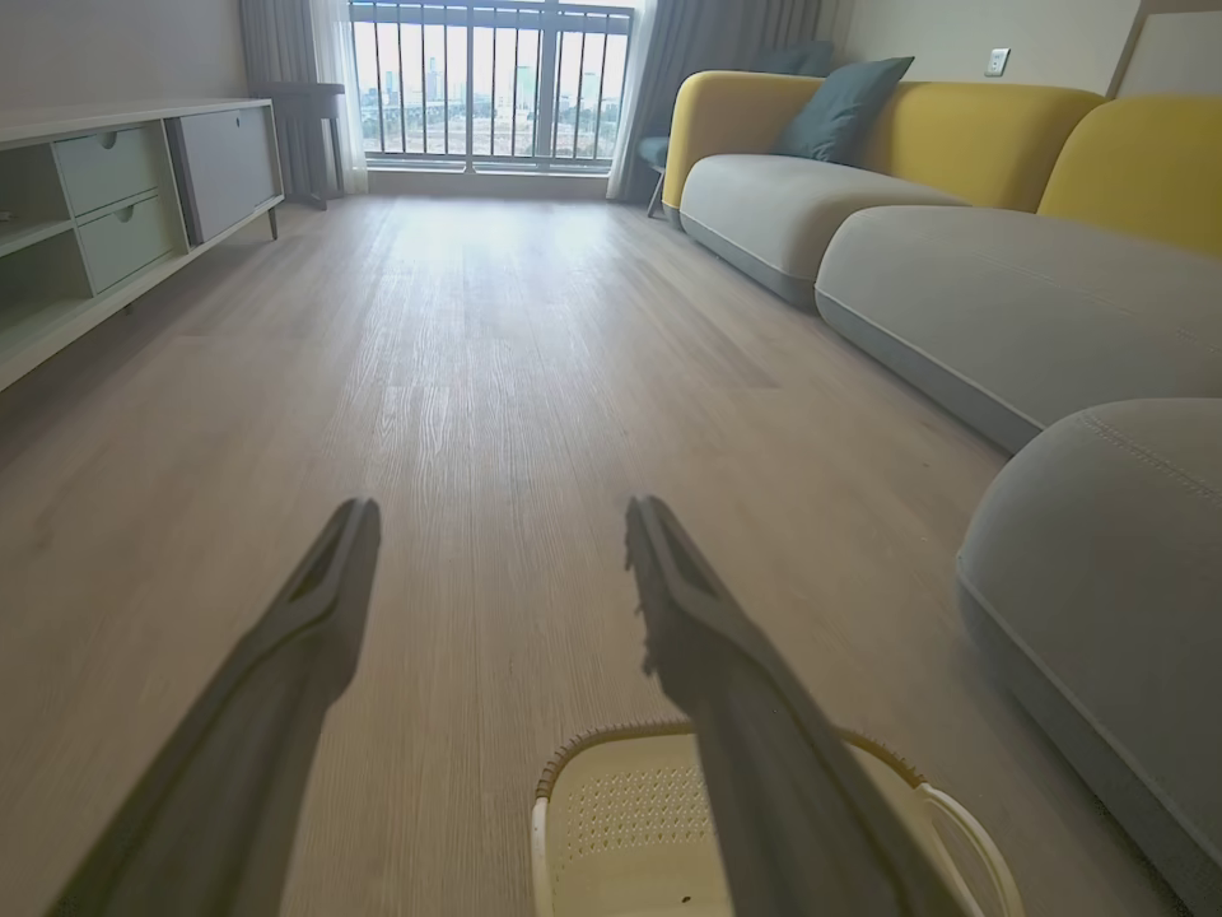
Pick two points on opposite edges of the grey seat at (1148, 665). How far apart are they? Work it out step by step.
Physical span ≈ 40.4 cm
Opposite edges: (1148, 400), (1148, 856)
Span in the image = 856 − 400 = 456 px
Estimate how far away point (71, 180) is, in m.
1.182
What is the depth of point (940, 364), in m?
1.299
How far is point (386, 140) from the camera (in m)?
3.669
